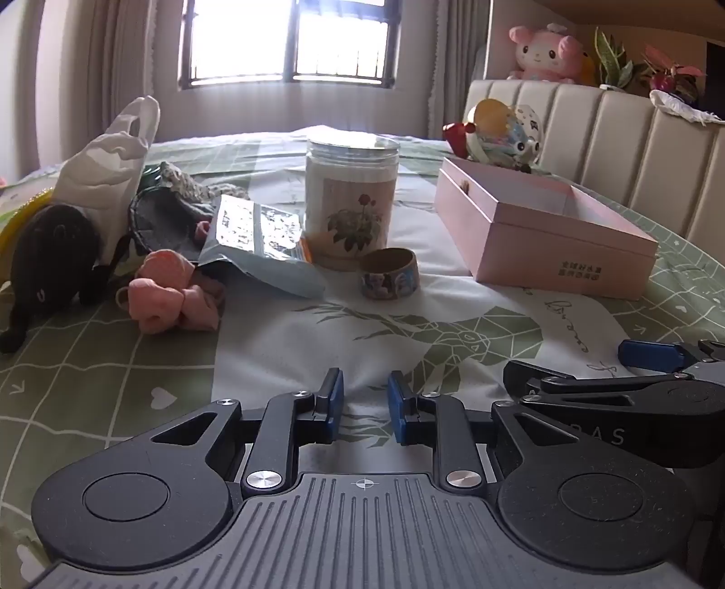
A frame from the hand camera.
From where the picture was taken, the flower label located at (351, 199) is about 245 millimeters away.
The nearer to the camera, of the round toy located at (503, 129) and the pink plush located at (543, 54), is the round toy.
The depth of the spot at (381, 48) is 1856 millimeters.
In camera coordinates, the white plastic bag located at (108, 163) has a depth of 169 millimeters.
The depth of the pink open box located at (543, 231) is 240 millimeters.
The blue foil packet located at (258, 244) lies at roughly 226 millimeters from the camera.
